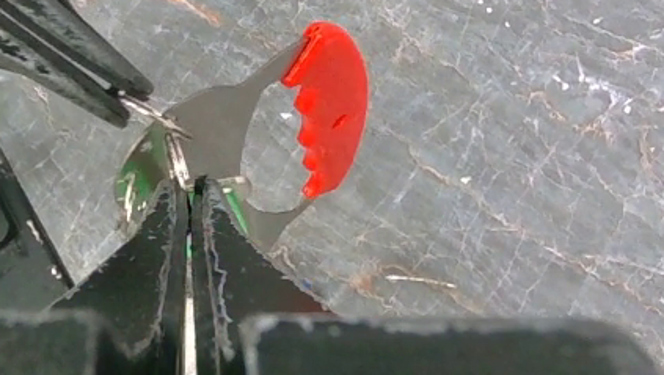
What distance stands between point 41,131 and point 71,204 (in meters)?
0.058

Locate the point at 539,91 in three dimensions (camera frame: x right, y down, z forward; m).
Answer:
(0.109, -0.053, 0.391)

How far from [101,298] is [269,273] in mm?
23

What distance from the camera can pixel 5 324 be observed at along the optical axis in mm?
32

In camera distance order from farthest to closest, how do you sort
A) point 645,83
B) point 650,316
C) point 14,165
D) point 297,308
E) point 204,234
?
point 14,165 → point 645,83 → point 650,316 → point 204,234 → point 297,308

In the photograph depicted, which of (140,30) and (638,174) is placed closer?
(638,174)

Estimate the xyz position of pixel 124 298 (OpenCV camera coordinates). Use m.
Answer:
(-0.025, 0.014, 0.081)

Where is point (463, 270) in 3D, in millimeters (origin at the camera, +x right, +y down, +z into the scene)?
(64, 41, 369)

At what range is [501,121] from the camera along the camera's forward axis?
1.274 feet

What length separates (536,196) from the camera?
0.376 m

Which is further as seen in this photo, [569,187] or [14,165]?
[14,165]

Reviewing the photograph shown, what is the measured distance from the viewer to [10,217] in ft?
1.320

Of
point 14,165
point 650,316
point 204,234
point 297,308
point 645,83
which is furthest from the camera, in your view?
point 14,165

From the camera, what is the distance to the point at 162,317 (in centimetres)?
7.6

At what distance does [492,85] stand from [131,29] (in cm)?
22.8

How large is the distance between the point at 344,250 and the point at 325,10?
0.149m

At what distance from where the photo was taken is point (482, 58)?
0.400m

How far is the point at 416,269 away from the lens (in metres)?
0.372

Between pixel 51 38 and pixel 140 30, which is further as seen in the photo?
pixel 140 30

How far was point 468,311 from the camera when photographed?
36.4 centimetres

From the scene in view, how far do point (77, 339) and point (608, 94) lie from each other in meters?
0.391

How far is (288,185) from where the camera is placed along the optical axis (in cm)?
39.1

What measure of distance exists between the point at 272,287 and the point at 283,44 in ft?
1.129
